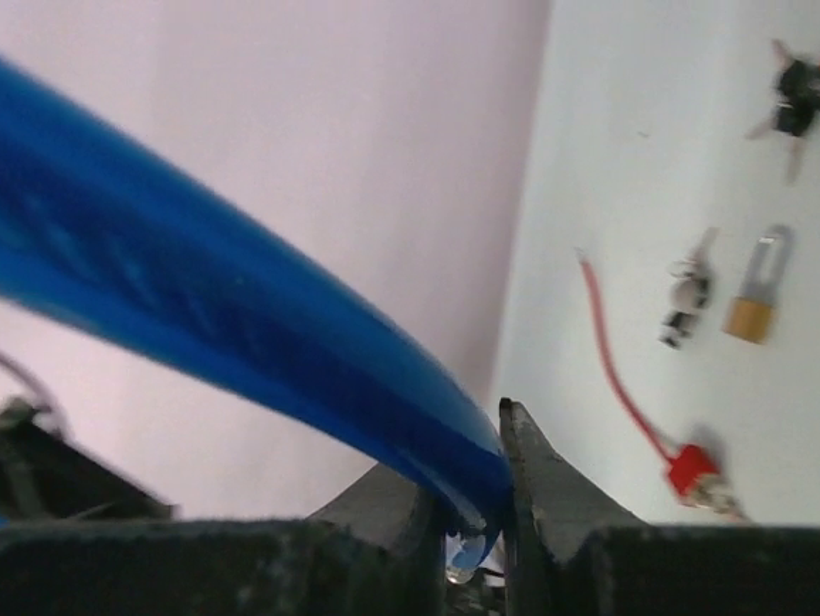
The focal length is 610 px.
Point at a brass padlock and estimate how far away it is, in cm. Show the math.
Location: (752, 311)
Opposite edges: (743, 338), (780, 226)
Size in pixels = sqrt((780 - 743)^2 + (338 - 226)^2) = 118 px
Actual size: about 7.8 cm
Distance from the camera = focal length * actual size / size in pixels = 610 * 7.8 / 118 = 40.3 cm
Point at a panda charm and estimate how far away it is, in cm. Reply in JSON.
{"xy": [690, 270], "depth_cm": 47.8}
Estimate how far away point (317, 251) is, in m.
0.771
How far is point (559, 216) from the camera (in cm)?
68.9
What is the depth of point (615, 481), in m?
0.540
